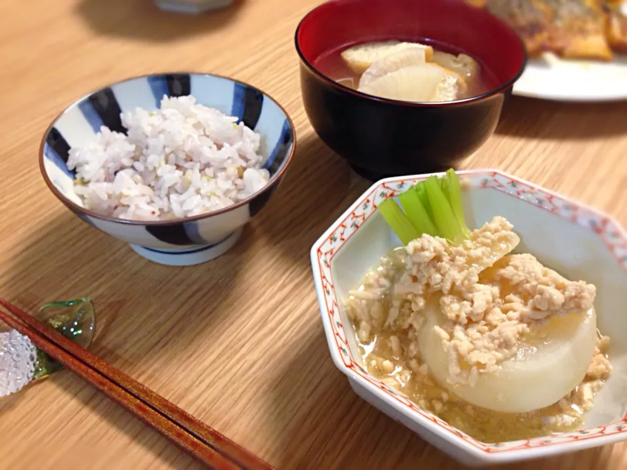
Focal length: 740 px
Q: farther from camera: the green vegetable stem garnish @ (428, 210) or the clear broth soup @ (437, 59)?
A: The clear broth soup, it's more distant.
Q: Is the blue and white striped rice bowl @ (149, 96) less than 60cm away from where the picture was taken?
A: yes
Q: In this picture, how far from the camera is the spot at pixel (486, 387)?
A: Depth: 26.2cm.
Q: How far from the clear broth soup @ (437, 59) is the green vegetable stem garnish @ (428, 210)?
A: That's roughly 11.9cm.
